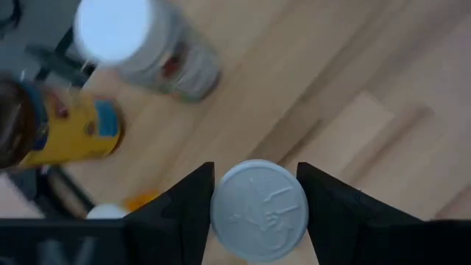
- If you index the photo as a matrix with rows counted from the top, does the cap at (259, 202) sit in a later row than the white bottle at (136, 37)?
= yes
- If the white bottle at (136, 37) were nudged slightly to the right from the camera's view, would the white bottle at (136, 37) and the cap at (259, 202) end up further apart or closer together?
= closer together
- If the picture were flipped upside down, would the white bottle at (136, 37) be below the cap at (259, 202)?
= yes
